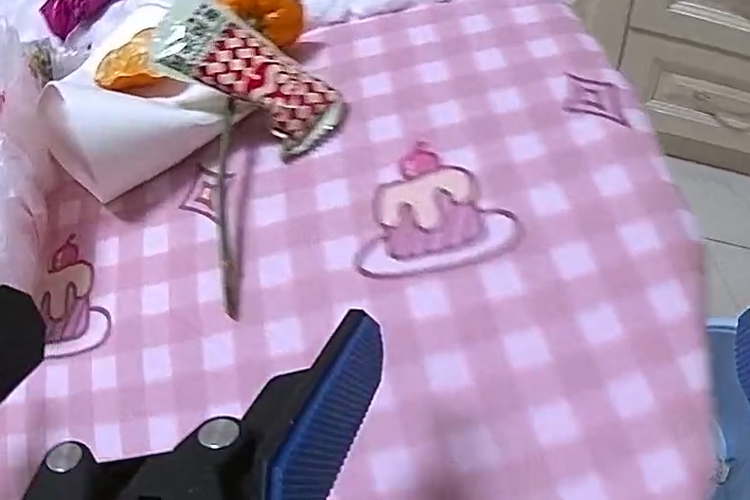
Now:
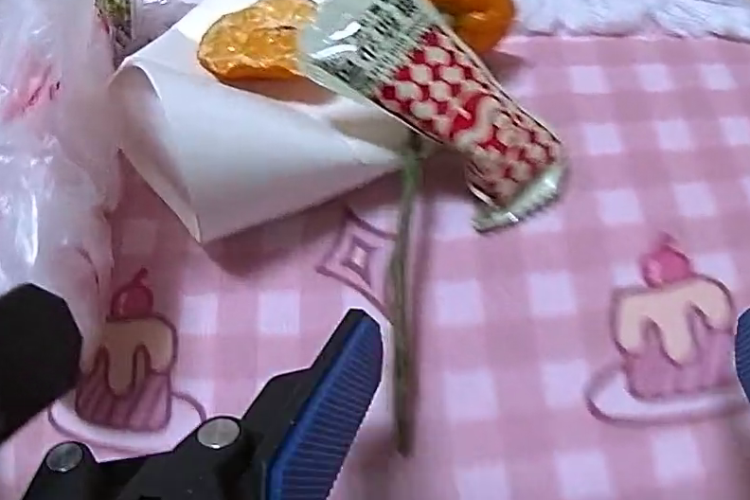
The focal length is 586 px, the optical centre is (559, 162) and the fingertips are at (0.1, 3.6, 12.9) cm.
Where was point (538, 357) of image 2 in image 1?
[322, 239]
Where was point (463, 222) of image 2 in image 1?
[274, 158]
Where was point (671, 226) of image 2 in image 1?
[426, 135]
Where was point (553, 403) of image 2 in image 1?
[332, 269]
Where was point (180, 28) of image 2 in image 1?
[84, 67]
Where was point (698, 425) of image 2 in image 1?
[444, 274]
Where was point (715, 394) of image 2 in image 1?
[459, 250]
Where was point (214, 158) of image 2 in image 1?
[103, 135]
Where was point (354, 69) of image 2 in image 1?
[180, 60]
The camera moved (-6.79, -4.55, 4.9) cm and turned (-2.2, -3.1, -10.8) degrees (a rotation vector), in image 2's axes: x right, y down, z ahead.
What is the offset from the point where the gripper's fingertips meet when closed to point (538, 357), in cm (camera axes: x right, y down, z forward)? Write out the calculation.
Same point in image 1: (322, 239)
Lens distortion: too large to triangulate
Depth: about 14.3 cm
Right of the camera: about -0.5 cm
Down from the camera: about 5.0 cm
Offset = (right, down, depth) - fingertips = (-0.5, 5.0, 14.3) - (0.1, 3.6, 12.9) = (-0.6, 1.4, 1.4) cm
Between the fingers? maybe
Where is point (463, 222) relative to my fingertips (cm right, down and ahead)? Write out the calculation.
Same point in image 1: (274, 158)
Lens distortion: too large to triangulate
Depth: about 16.1 cm
Right of the camera = (x - centre x) * depth / focal length = (463 - 559) * 16.1 / 586 = -2.6 cm
Down from the camera = (y - centre y) * depth / focal length = (222 - 162) * 16.1 / 586 = 1.6 cm
Offset = (right, down, depth) - fingertips = (-2.6, 1.6, 16.1) - (0.1, 3.6, 12.9) = (-2.7, -2.0, 3.2) cm
Between the fingers? no
